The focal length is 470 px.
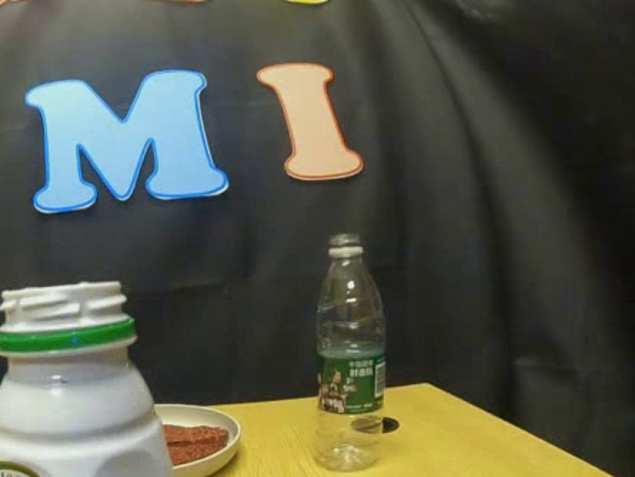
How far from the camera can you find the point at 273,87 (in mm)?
967

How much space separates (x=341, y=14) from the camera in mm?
1076

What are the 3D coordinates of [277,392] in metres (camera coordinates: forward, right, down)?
(0.862, -0.065, 0.333)

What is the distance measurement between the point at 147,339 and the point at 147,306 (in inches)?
2.79

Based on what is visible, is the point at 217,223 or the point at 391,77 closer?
the point at 217,223

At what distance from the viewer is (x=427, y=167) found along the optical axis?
38.69 inches

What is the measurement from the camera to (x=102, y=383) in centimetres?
10.1

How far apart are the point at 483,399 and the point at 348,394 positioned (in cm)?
62.6

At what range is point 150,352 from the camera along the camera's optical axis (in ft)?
2.618

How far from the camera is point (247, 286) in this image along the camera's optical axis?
34.31 inches

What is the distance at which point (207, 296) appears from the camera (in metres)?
0.845

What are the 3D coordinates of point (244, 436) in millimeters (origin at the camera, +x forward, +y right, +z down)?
(491, -71, 257)

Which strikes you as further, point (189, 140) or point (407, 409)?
point (189, 140)

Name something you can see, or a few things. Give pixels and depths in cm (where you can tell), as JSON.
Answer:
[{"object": "plate", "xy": [229, 450], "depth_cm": 38.5}, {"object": "clear water bottle", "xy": [351, 360]}]

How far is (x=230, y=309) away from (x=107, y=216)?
0.305m

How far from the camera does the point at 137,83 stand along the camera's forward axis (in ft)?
2.869

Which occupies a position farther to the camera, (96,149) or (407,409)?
(96,149)

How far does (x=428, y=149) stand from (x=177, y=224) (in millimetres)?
566
